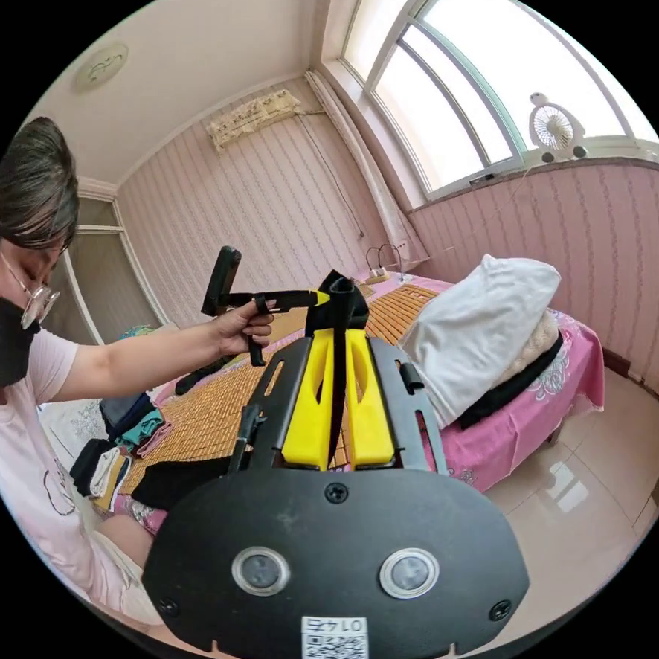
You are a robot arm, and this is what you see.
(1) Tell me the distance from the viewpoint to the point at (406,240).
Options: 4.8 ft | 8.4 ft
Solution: 4.8 ft
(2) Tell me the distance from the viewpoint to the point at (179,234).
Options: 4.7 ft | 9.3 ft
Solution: 4.7 ft
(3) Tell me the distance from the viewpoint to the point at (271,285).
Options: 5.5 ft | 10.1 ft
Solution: 5.5 ft
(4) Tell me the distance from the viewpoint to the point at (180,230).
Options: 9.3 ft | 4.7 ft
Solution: 4.7 ft
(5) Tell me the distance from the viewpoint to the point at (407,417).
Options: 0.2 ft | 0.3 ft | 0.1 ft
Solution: 0.2 ft
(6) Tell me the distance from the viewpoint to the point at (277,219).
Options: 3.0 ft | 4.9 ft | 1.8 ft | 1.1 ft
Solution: 4.9 ft
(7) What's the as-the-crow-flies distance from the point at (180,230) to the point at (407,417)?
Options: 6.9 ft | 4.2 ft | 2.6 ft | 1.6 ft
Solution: 6.9 ft
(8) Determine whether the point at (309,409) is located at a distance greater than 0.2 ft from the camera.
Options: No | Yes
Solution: Yes
